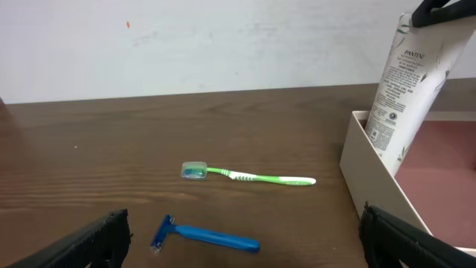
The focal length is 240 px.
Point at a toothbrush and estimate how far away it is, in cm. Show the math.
Position in the image: (195, 170)
Edges: (182, 169), (315, 182)
Span in pixels = √((315 − 182)² + (182 − 169)²) = 134 px
Actual span ≈ 18.6 cm
Depth = focal length × actual span ÷ span in pixels = 240 × 18.6 ÷ 134 = 33.3 cm
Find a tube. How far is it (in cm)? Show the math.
Position in the image: (427, 48)
Edges: (384, 69), (435, 97)
Span in pixels = √((435 − 384)² + (97 − 69)²) = 58 px
Actual span ≈ 5.6 cm
Depth = focal length × actual span ÷ span in pixels = 240 × 5.6 ÷ 58 = 23.2 cm
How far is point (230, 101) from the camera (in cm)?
55.5
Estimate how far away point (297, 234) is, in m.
0.269
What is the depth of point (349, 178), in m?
0.318
